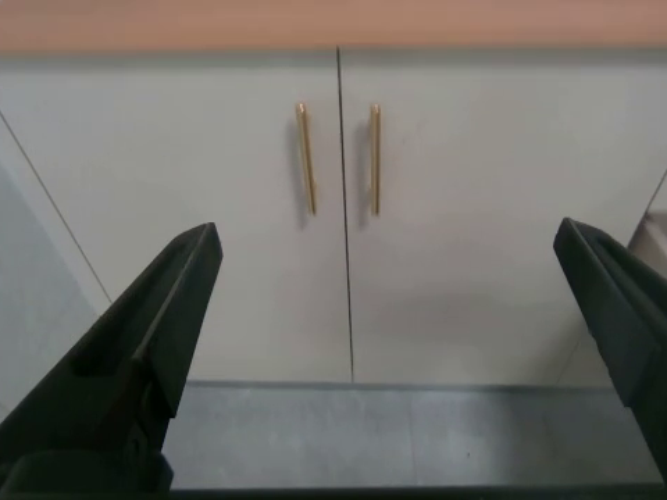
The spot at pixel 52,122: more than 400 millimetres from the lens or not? Yes.
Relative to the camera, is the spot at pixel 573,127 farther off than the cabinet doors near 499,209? No.
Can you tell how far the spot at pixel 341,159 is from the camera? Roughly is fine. ~539 millimetres.
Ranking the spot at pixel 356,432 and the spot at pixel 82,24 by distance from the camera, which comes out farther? The spot at pixel 356,432.
